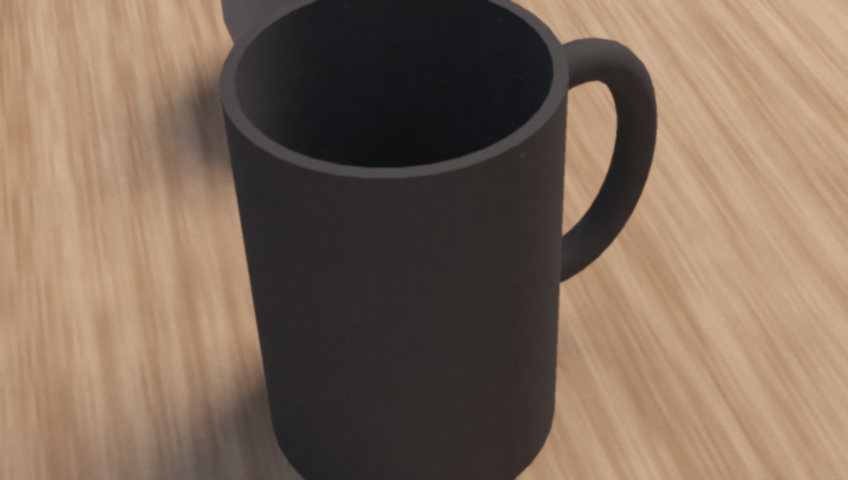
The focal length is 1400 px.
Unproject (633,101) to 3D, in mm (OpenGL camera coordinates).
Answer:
(49, 32, -326)

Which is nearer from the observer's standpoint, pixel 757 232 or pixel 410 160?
pixel 410 160

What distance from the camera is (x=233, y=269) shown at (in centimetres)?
38.8

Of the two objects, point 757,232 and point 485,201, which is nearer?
point 485,201

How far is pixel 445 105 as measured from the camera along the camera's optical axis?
32.8 centimetres

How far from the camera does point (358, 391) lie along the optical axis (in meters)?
0.297

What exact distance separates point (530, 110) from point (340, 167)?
2.51 inches

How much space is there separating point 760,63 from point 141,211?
20.4cm

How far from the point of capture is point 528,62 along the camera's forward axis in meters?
0.301

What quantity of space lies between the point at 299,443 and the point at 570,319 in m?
0.086

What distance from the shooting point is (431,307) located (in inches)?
11.03

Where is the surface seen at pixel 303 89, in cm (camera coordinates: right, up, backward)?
(-2.7, 3.4, -31.6)

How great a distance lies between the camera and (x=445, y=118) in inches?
13.00

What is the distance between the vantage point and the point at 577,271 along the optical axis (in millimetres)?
350

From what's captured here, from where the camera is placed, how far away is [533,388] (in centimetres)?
31.6

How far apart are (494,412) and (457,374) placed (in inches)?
0.73

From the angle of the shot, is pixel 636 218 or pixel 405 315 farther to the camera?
pixel 636 218
